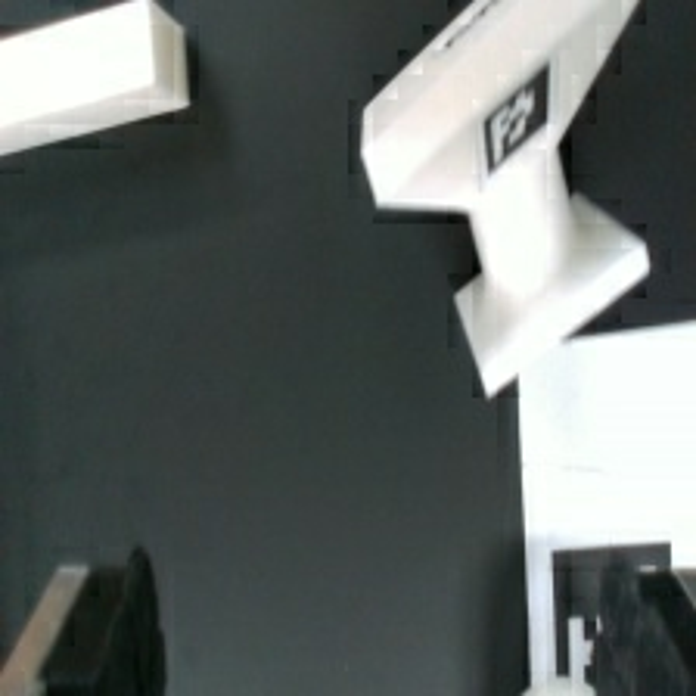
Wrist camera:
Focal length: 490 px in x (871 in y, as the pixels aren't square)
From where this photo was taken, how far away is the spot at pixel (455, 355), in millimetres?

223 mm

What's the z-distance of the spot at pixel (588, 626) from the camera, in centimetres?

22.0 cm

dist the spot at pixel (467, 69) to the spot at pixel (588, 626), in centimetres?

16.2 cm

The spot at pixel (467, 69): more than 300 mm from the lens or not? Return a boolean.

false

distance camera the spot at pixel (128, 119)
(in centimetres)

23.8 cm

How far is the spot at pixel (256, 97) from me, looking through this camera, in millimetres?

230 mm

